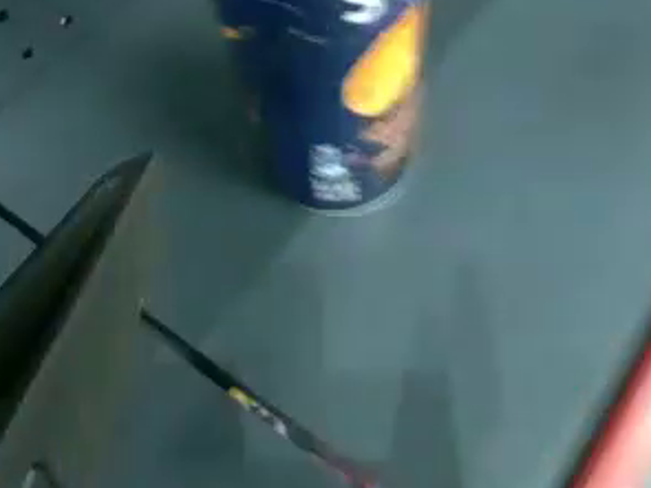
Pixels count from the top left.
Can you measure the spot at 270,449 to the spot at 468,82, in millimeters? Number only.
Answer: 184
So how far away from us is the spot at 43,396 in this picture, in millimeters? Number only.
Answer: 85
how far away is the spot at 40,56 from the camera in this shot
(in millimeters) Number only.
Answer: 353
